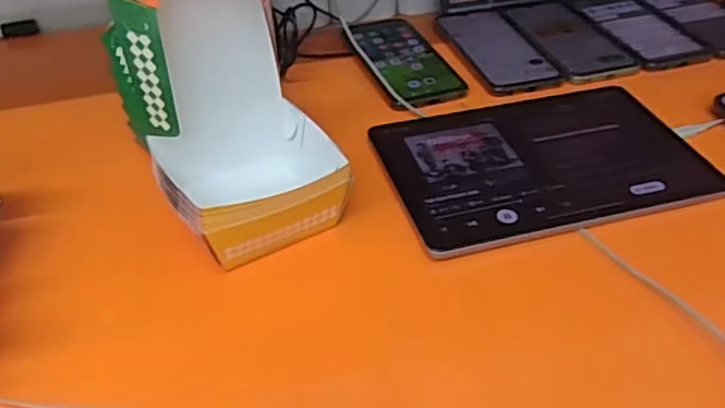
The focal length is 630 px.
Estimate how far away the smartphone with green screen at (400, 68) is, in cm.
64.6
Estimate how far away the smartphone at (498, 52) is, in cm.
65.2
